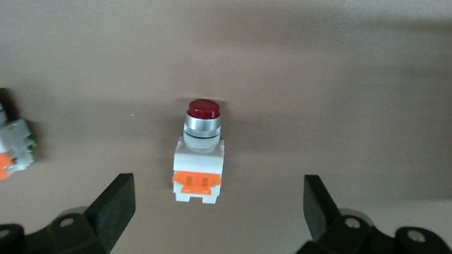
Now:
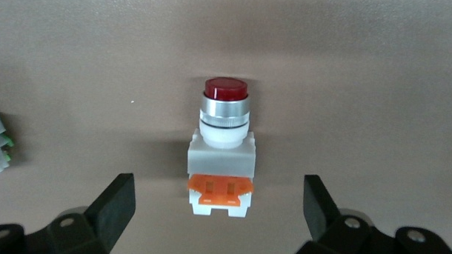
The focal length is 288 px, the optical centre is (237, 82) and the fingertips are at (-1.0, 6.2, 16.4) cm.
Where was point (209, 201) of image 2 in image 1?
[188, 191]
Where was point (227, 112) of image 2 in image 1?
[204, 127]
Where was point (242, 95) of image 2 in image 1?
[216, 115]
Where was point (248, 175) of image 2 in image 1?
[218, 172]
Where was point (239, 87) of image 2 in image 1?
[214, 108]
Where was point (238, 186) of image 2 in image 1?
[210, 180]
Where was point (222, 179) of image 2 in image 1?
[198, 174]
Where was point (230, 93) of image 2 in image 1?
[207, 113]
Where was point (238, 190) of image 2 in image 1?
[210, 183]
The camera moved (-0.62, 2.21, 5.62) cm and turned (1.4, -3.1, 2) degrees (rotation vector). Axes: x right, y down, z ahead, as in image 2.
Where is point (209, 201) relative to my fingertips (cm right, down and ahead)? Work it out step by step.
Match in image 1: (188, 191)
Lens distortion: small
Without the rotation = (188, 191) rotated by (-1.4, 3.1, -2) degrees = (207, 200)
Disparity in x = 207 − 209 = -2 px, too small to triangulate
Depth ≈ 15.6 cm
Right of the camera = (x − centre x) × depth / focal length = (209 − 237) × 15.6 / 288 = -1.5 cm
Down from the camera = (y − centre y) × depth / focal length = (201 − 82) × 15.6 / 288 = 6.4 cm
From the fingertips = (right, down, depth) − fingertips = (-1.5, 6.4, 15.6) − (-1.0, 6.2, 16.4) = (-0.5, 0.2, -0.8) cm
Between the fingers? yes
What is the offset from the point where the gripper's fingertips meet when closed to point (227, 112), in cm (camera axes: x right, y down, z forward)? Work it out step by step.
Match in image 1: (204, 127)
Lens distortion: small
Without the rotation = (204, 127) rotated by (-1.4, 3.1, -2) degrees = (221, 135)
Disparity in y = 135 − 112 = 23 px
Pixels from centre = 135 − 82 = 53 px
Depth = (focal length × move down − pixels from centre × move ahead) / disparity = (288 × 2.21 − 53 × 5.62) / 23 = (636.48 − 297.86) / 23 = 338.62 / 23 = 14.7 cm
Right of the camera = (x − centre x) × depth / focal length = (227 − 237) × 14.7 / 288 = -0.5 cm
Down from the camera = (y − centre y) × depth / focal length = (112 − 82) × 14.7 / 288 = 1.5 cm
From the fingertips = (right, down, depth) − fingertips = (-0.5, 1.5, 14.7) − (-1.0, 6.2, 16.4) = (0.5, -4.7, -1.7) cm
Between the fingers? no
